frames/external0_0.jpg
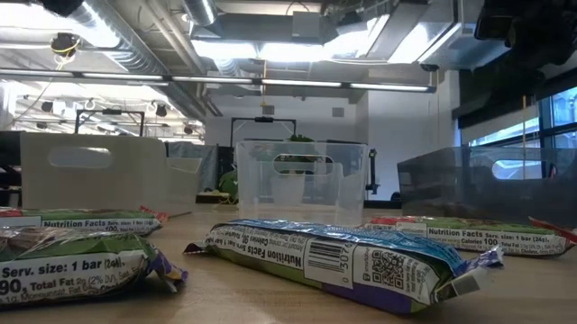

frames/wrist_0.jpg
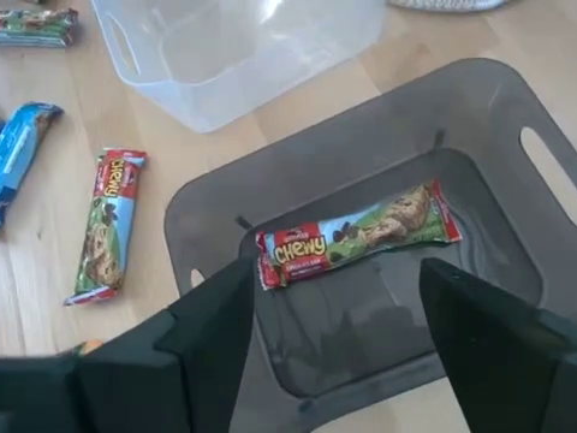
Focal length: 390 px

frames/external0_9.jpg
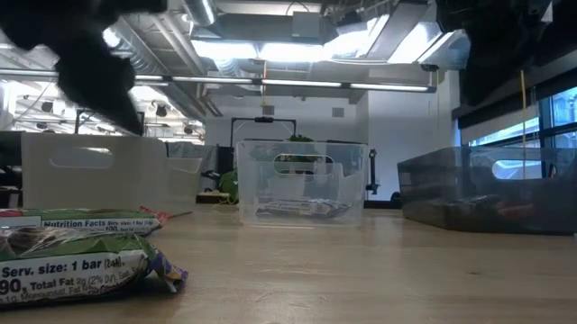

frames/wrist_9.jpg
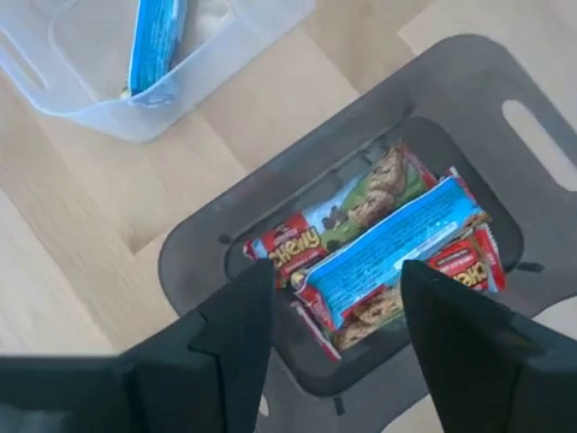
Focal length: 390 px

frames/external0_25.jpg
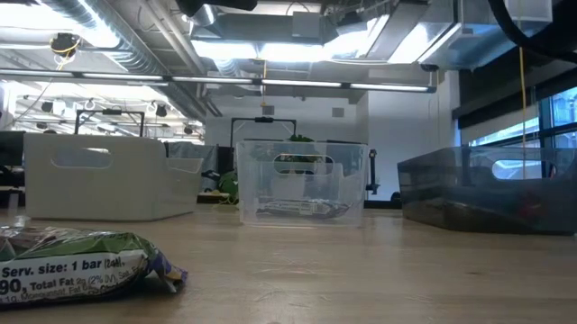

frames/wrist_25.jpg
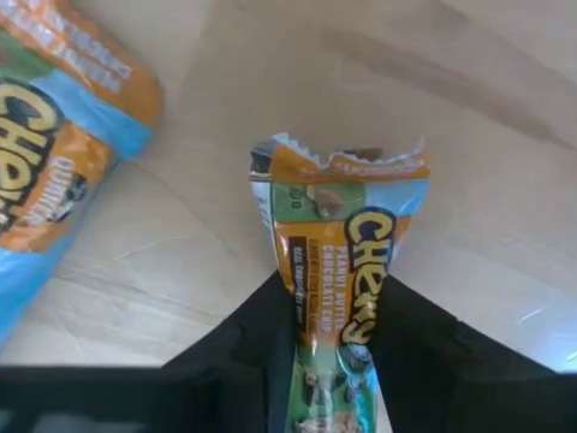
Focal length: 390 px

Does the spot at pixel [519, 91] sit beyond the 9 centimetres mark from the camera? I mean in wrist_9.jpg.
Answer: Yes
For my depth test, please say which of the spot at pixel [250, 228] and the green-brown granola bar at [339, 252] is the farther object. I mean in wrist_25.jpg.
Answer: Probably the spot at pixel [250, 228].
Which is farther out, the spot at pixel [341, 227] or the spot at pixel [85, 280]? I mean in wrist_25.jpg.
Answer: The spot at pixel [85, 280] is the farther one.
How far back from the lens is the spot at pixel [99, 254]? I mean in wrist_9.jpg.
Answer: Depth: 26.8 centimetres.
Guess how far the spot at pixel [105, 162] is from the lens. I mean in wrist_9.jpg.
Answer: Roughly 27.4 centimetres from the viewpoint.
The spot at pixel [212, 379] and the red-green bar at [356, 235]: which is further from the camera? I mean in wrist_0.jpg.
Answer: It's the red-green bar at [356, 235].
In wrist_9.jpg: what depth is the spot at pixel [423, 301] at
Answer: The camera is 8.8 centimetres from the spot at pixel [423, 301].
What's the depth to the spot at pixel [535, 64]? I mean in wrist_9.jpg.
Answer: It's about 26.7 centimetres away.
